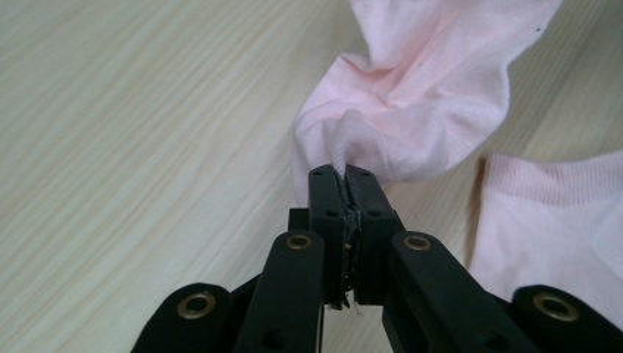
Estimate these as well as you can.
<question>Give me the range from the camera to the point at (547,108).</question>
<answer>About 160 mm</answer>
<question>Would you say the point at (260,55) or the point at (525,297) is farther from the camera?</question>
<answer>The point at (260,55)</answer>
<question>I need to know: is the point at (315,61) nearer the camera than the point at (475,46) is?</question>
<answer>Nope</answer>
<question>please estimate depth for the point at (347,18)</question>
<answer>About 192 mm</answer>
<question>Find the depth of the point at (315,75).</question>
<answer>About 178 mm</answer>
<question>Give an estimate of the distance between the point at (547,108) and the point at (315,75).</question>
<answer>About 121 mm</answer>
